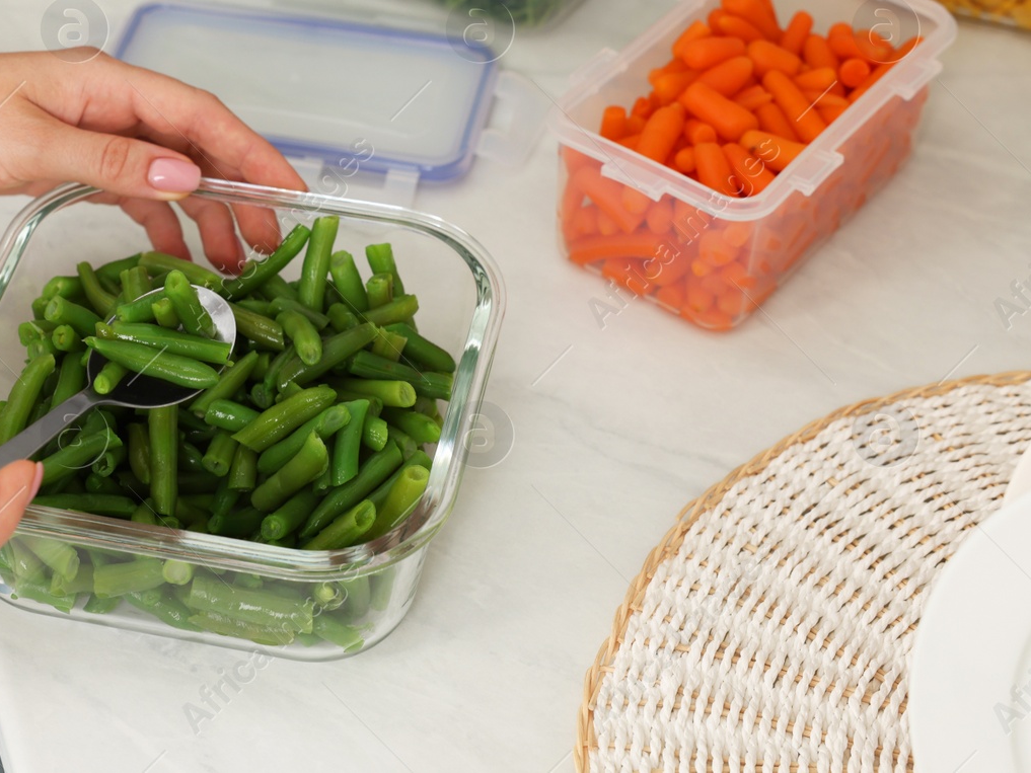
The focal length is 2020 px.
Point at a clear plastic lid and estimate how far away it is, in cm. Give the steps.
Location: (345, 91)
Edge pixels: (121, 35), (533, 140)
Apparent size = sqrt((533 - 121)^2 + (140 - 35)^2) = 425 px
True size ≈ 17.1 cm
Depth = focal length * true size / apparent size = 2020 * 17.1 / 425 = 81.3 cm
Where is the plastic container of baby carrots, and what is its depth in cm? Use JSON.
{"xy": [785, 206], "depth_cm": 70.0}
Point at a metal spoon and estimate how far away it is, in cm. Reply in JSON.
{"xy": [22, 448], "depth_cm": 58.8}
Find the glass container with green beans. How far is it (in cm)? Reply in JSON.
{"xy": [255, 443], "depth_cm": 63.4}
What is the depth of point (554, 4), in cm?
83.4
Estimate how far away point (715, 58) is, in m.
0.739
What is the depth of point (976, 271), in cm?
74.0
